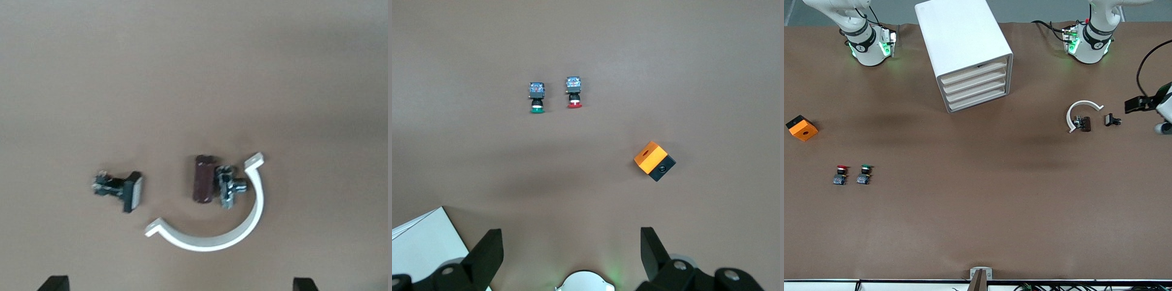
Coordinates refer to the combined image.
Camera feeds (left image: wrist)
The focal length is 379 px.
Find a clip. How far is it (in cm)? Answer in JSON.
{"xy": [122, 187], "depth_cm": 51.4}
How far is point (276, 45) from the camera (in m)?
0.46
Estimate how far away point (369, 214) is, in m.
0.55
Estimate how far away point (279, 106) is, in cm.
48.6
